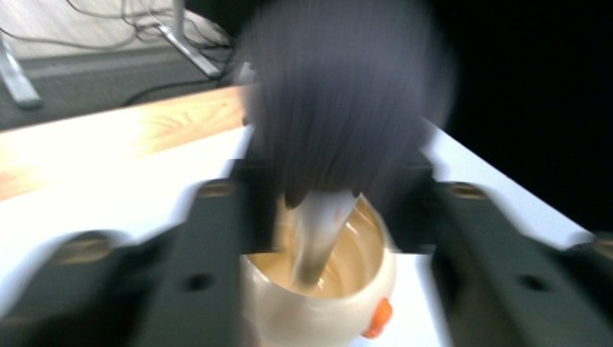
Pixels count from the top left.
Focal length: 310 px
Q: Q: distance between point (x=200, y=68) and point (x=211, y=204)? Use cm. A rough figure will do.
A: 178 centimetres
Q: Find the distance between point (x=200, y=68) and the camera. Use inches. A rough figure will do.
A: 66 inches
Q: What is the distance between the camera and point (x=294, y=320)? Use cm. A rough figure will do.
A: 12 centimetres
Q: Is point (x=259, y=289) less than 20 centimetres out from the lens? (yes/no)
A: yes
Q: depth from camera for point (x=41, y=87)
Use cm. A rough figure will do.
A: 124 centimetres
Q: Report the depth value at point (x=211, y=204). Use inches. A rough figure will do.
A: 3 inches
